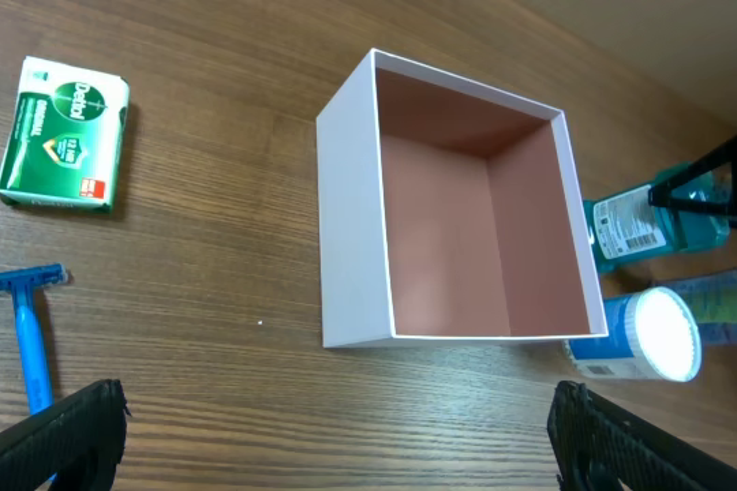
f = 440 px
Imagine wiping the image blank with a sideways stroke beginning at the right border. Does the green soap box at pixel column 63, row 134 vanish ahead of the centre point?
A. no
B. yes
Answer: A. no
Should the camera swing right or left to carry the green soap box at pixel column 63, row 134 away from the centre of the view?
A. left
B. right
Answer: B. right
